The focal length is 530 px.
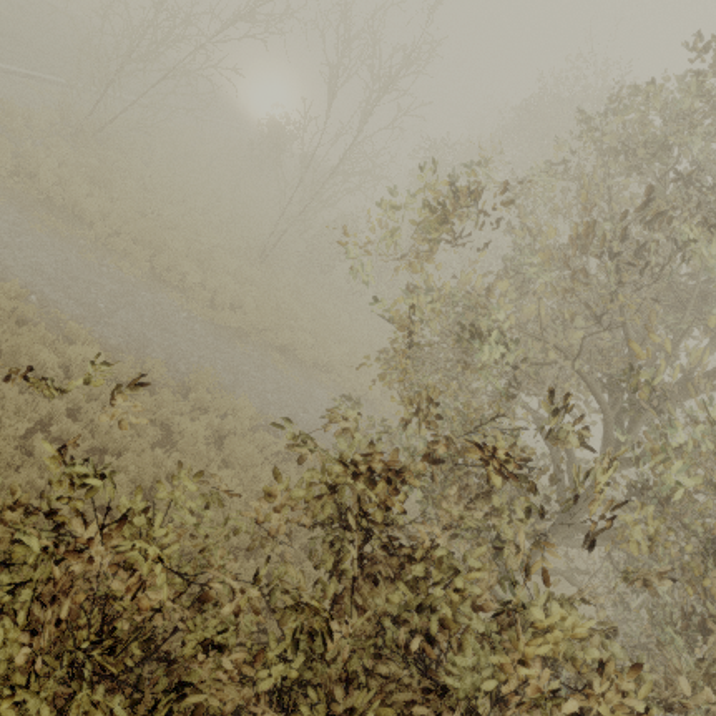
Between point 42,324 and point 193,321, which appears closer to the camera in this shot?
point 42,324

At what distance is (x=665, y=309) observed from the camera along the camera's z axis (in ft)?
27.3

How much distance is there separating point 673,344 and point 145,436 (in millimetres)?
9154

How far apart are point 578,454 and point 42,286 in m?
29.0

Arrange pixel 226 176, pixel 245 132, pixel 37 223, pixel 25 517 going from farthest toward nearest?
pixel 245 132 > pixel 226 176 > pixel 37 223 > pixel 25 517

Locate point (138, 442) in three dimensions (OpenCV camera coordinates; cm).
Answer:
(-367, 138, 950)

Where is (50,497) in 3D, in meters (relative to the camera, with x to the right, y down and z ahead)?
(-1.93, 0.86, 3.64)

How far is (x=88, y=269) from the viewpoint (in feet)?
41.8

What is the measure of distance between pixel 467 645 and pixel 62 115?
62.3ft

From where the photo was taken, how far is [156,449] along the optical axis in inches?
387

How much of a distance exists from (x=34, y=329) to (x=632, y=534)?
1007 cm

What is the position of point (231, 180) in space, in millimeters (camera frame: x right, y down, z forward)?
(-5952, -8581, 25269)

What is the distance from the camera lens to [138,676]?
4212 mm

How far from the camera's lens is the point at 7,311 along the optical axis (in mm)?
9742

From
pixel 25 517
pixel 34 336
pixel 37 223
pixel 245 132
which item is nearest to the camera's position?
pixel 25 517

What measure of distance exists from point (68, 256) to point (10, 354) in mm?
4127

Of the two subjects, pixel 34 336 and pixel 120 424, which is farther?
pixel 34 336

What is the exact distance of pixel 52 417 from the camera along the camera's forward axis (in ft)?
30.3

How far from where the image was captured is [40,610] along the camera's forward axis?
346cm
